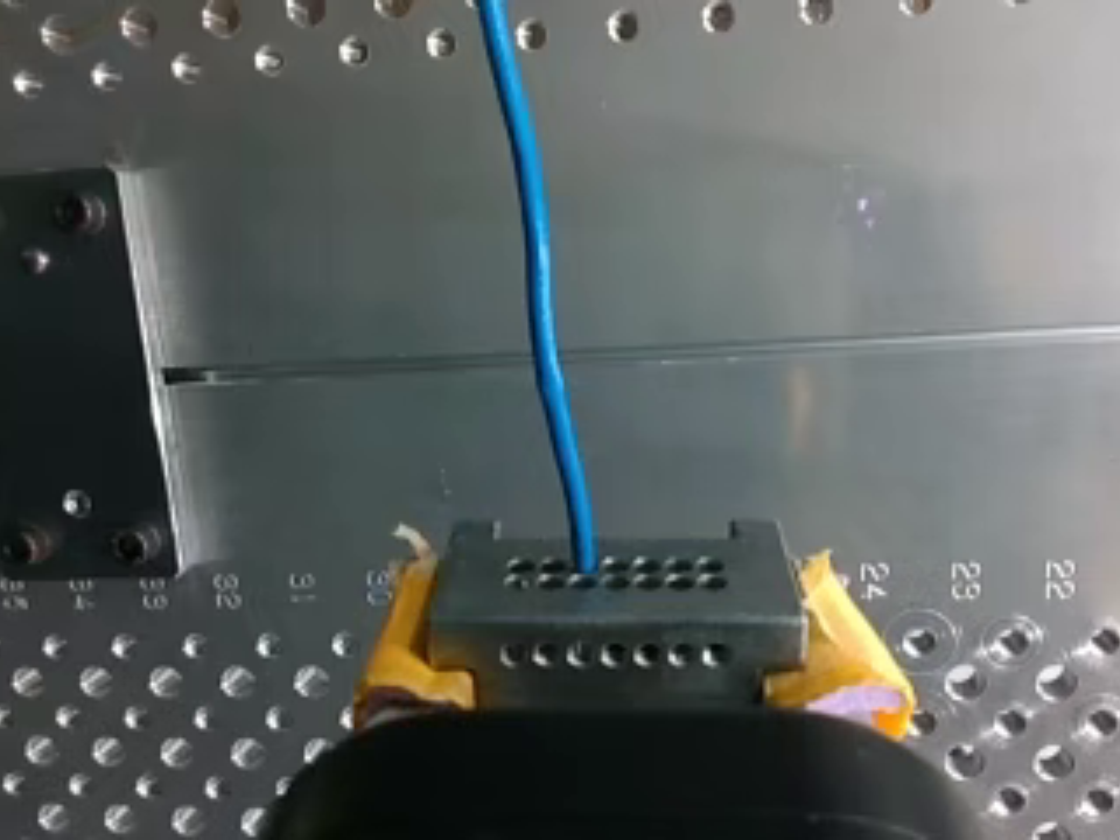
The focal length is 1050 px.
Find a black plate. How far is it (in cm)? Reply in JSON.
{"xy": [61, 369], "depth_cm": 25.7}
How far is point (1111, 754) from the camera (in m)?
0.244
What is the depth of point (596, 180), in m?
0.233
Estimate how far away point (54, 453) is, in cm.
26.3
